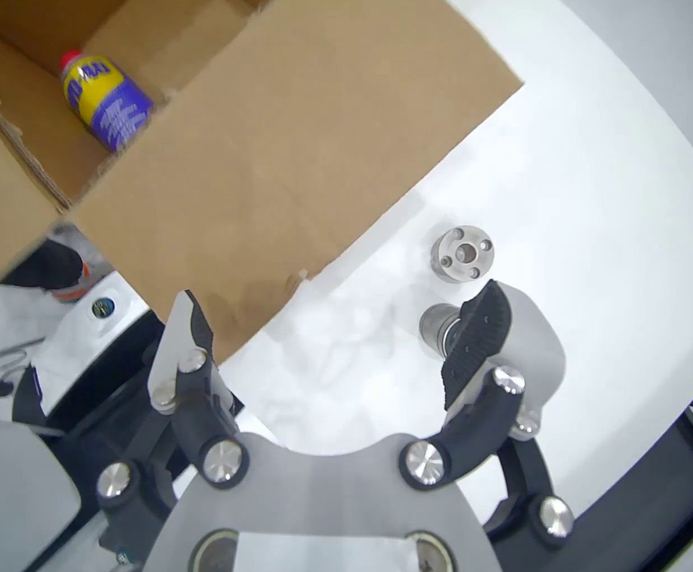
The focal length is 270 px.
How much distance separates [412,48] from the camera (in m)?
0.133

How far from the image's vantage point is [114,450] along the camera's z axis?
0.549 meters

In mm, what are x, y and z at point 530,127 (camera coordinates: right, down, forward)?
(203, -174, 285)

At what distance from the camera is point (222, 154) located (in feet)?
0.464

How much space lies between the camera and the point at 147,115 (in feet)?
0.751

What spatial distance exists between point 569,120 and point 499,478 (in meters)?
0.418

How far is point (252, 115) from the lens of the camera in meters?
0.137

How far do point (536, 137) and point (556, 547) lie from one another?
1.154ft

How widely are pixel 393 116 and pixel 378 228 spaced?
15.9 centimetres

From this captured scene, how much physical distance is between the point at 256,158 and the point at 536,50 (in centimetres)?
35.7

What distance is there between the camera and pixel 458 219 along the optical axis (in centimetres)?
29.3

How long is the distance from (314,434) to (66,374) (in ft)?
2.086

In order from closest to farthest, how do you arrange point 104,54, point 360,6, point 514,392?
point 514,392 < point 360,6 < point 104,54

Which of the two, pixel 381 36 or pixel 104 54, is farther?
pixel 104 54

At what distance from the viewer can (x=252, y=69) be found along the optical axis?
5.22 inches

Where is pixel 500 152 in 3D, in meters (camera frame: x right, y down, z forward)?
(0.168, -0.146, 0.287)

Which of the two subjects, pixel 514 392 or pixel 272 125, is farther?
pixel 272 125

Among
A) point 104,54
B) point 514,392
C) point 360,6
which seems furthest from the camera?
point 104,54

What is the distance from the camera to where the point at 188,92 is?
0.439 ft

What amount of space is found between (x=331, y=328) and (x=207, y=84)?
238mm

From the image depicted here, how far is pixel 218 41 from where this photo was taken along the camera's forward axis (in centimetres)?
27.1

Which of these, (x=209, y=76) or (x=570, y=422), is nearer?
(x=209, y=76)

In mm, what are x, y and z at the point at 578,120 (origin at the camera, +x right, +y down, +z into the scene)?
(260, -185, 283)
